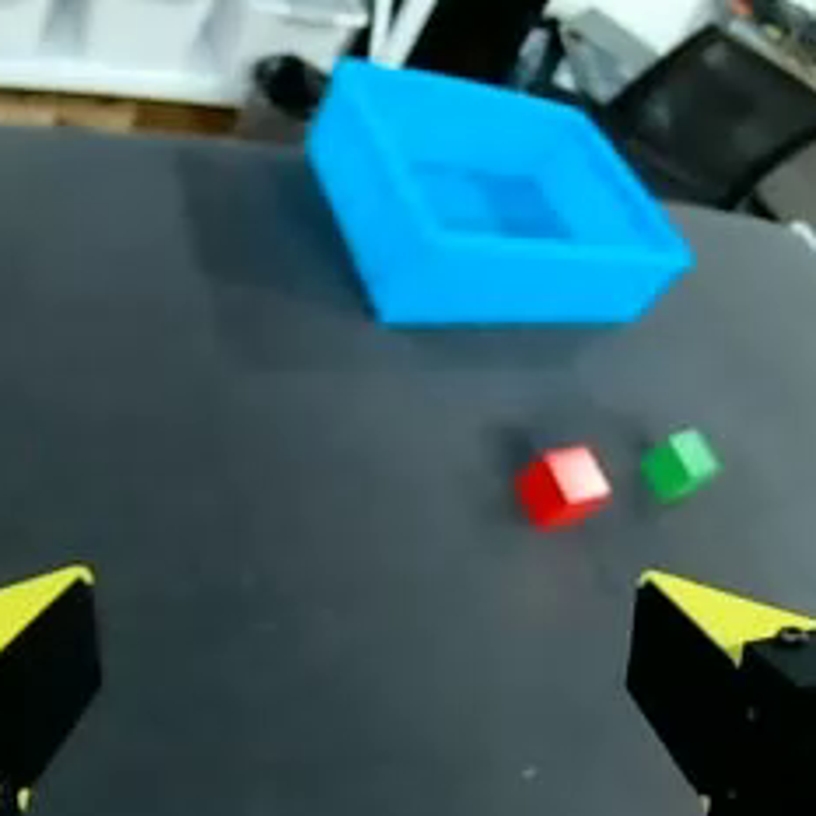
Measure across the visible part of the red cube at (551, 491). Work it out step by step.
Real span ≈ 4.5 cm
Opposite edges: (519, 505), (600, 470)
Span in pixels = √((600 − 519)² + (505 − 470)²) = 88 px
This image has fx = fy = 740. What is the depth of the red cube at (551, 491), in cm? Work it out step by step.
Depth = focal length × real span ÷ span in pixels = 740 × 4.5 ÷ 88 = 37.8 cm
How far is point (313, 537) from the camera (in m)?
0.302
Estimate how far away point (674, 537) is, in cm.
39.4
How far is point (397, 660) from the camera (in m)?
0.278
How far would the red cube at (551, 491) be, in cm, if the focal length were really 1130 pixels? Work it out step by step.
Depth = focal length × real span ÷ span in pixels = 1130 × 4.5 ÷ 88 = 57.8 cm
